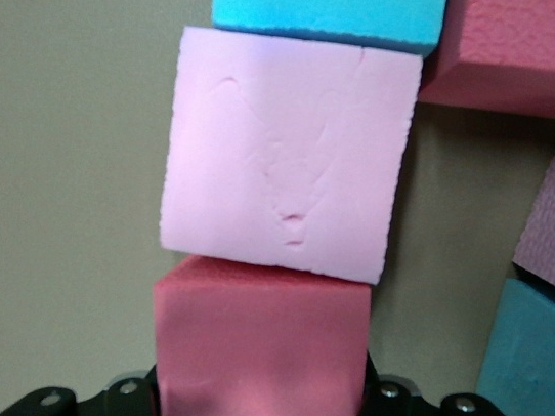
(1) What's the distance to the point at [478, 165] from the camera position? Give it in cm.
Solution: About 15.2 cm.
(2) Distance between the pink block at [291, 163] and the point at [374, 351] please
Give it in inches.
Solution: About 4.0 in.
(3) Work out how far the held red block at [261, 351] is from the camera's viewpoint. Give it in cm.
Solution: About 10.7 cm.
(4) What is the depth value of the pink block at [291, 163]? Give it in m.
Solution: About 0.105 m.
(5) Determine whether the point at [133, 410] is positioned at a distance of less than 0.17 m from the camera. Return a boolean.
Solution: True
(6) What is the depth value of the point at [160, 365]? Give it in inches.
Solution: About 4.3 in.
